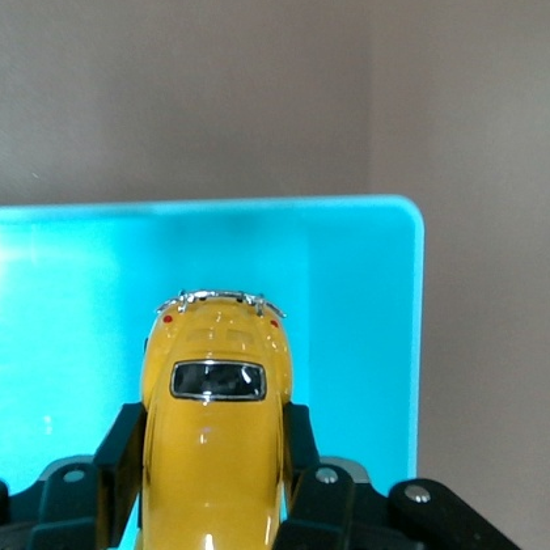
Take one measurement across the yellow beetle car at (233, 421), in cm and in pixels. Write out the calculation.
Real span ≈ 3.8 cm
Endpoints: (147, 419), (282, 423)
Apparent span = √((282 − 147)² + (423 − 419)²) = 135 px
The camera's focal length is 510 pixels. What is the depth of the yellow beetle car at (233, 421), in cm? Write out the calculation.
Depth = focal length × real span ÷ apparent span = 510 × 3.8 ÷ 135 = 14.4 cm
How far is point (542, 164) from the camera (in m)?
0.34
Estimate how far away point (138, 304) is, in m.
0.28
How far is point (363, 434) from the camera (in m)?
0.25
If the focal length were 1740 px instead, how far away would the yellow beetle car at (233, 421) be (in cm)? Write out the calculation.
Depth = focal length × real span ÷ apparent span = 1740 × 3.8 ÷ 135 = 49.0 cm
